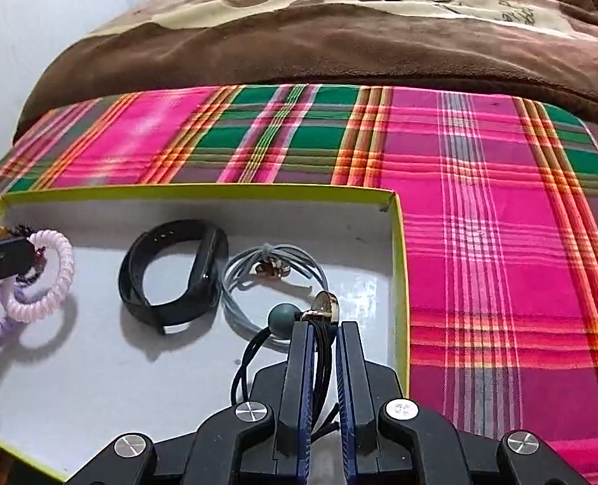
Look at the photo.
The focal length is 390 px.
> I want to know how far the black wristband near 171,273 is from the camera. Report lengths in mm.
It's about 200 millimeters away.
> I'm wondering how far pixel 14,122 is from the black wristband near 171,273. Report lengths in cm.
~160.6 centimeters
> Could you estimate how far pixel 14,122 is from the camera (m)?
Estimated at 1.244 meters.
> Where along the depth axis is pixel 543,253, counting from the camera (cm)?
That's 18.2 centimeters.
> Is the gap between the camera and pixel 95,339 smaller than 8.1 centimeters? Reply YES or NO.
NO
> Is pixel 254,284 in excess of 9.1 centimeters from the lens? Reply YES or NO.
YES
